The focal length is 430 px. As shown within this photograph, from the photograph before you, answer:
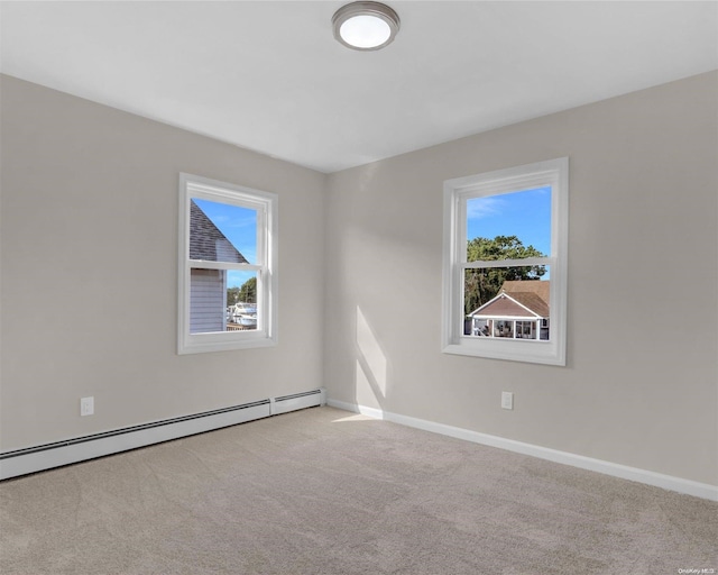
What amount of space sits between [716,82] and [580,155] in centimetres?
78

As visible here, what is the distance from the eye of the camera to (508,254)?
3.45 metres

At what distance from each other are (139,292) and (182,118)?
1378mm

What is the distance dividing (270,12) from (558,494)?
3.05 m

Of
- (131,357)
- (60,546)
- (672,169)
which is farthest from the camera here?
(131,357)

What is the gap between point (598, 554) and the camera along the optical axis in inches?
77.1

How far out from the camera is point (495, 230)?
3.53m

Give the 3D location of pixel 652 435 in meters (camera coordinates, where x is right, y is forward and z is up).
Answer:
(1.83, 2.66, -0.92)

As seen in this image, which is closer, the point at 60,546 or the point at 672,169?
the point at 60,546

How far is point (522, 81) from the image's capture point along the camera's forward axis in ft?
8.75

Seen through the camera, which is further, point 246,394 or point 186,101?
point 246,394

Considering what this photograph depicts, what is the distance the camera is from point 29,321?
8.96 feet

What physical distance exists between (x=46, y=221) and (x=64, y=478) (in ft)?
5.39

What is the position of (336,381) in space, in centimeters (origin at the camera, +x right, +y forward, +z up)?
(-25, 456, -100)

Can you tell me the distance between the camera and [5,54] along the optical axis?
245 centimetres

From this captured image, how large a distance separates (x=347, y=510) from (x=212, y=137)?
10.2 ft

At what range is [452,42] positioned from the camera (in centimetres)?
228

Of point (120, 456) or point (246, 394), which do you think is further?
point (246, 394)

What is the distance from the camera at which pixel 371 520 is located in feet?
7.35

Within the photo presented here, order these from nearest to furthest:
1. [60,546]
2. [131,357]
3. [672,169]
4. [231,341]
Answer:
[60,546] → [672,169] → [131,357] → [231,341]

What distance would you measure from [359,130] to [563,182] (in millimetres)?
1614

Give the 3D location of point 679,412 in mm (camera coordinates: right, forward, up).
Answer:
(1935, 2574, -756)

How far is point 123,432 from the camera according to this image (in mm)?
3133
